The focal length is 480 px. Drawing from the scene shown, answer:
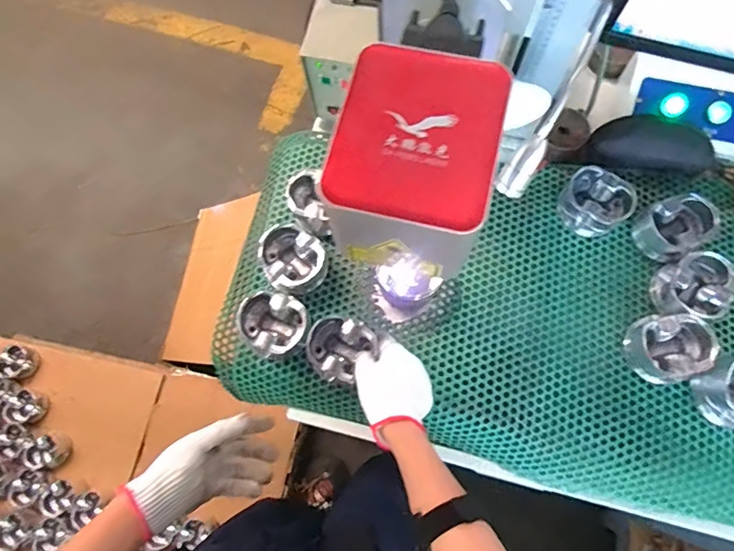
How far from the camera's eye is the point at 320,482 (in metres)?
1.215

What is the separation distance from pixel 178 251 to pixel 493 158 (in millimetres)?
1359

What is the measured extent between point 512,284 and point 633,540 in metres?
0.811

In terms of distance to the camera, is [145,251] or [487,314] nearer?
[487,314]

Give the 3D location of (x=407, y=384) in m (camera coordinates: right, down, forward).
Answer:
(0.045, 0.121, 0.533)

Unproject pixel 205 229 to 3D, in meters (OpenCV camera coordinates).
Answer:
(-0.494, -0.140, 1.466)

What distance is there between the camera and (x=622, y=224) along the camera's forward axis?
665mm

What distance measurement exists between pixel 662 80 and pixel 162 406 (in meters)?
1.261

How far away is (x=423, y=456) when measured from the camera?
52.1 centimetres

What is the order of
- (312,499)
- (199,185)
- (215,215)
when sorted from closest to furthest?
(312,499)
(215,215)
(199,185)

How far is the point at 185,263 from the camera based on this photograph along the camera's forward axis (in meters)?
1.466

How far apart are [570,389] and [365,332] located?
27.3 centimetres

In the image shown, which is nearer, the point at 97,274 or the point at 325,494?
the point at 325,494

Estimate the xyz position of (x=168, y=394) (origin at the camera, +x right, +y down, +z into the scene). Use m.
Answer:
(-0.514, 0.308, 1.240)

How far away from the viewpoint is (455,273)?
0.658m

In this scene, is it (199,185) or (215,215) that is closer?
(215,215)

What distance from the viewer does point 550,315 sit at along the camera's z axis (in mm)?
633

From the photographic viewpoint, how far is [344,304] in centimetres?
64.6

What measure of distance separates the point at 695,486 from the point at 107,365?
130.2 cm

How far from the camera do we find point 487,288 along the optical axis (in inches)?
25.37

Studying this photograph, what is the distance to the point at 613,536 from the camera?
111.7cm

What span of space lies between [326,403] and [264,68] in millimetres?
1335

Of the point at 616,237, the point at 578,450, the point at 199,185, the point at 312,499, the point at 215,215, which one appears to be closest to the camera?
the point at 578,450
